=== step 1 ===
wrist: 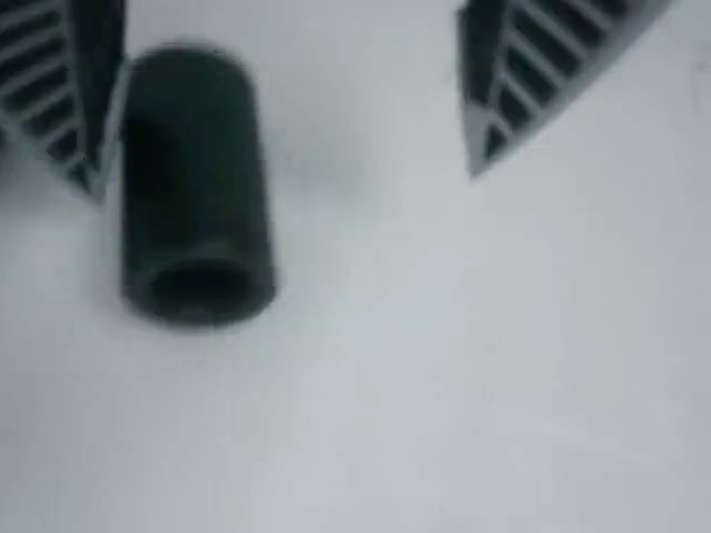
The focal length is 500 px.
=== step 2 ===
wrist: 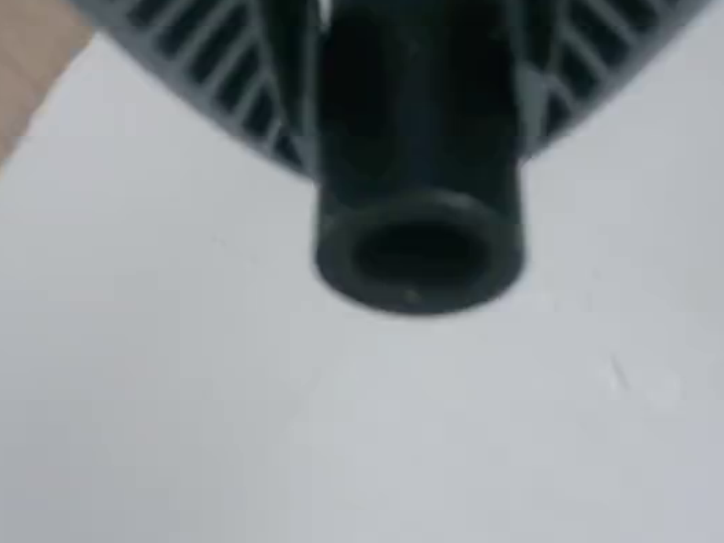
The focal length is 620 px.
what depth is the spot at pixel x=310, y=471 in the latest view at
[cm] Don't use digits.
Twenty-eight centimetres.

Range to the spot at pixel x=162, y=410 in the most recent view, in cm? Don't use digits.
Twenty-seven centimetres.

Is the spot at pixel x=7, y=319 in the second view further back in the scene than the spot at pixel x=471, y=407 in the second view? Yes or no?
No.

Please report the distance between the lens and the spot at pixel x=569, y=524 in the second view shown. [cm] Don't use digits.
Thirty-two centimetres.

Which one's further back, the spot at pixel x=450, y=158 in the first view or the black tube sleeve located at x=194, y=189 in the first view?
The spot at pixel x=450, y=158 in the first view.

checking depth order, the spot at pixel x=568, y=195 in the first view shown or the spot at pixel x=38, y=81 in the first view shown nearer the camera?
The spot at pixel x=38, y=81 in the first view shown.

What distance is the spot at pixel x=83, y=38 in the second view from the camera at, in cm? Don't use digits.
Twenty-four centimetres.

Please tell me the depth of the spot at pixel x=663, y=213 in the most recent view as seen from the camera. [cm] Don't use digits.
Thirty-one centimetres.

